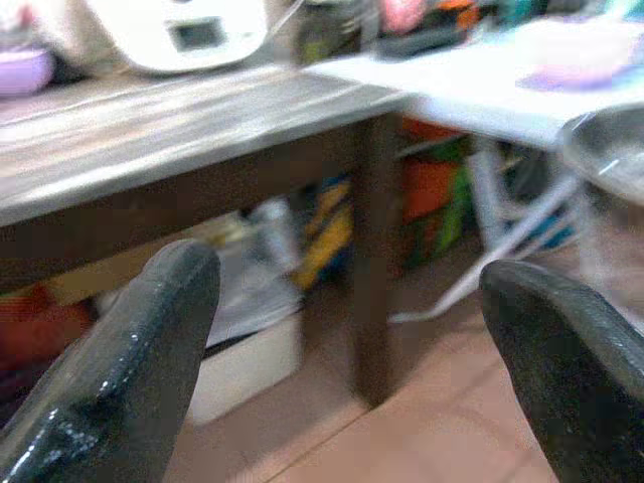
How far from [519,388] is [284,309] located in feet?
2.703

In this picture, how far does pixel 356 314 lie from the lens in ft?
2.632

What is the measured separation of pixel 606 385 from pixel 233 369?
907 millimetres

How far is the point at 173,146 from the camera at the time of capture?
0.435m

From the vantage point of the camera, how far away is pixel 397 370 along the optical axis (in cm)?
101.8

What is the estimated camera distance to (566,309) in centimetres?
7.3

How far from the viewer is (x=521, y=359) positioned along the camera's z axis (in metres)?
0.085

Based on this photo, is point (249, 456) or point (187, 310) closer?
point (187, 310)

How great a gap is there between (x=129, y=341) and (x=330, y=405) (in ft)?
3.166

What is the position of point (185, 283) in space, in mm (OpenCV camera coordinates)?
(-27, 8, 79)

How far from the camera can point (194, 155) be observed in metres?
0.412

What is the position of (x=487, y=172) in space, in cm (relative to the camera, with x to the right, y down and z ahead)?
(32.2, -13.7, 81.8)

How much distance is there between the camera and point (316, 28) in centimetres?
100.8

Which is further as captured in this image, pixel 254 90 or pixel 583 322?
pixel 254 90

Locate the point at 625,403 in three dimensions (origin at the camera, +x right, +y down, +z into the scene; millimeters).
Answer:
(45, 24, 61)

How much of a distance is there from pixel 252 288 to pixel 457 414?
1.764 feet

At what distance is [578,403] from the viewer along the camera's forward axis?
0.069m

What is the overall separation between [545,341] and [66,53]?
1.005 metres

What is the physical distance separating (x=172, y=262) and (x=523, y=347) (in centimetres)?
7.4

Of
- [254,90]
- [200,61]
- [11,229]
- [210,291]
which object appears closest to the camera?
[210,291]

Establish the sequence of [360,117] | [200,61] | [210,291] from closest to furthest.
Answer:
[210,291]
[360,117]
[200,61]

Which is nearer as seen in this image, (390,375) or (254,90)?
(254,90)

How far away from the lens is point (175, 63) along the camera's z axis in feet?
2.379
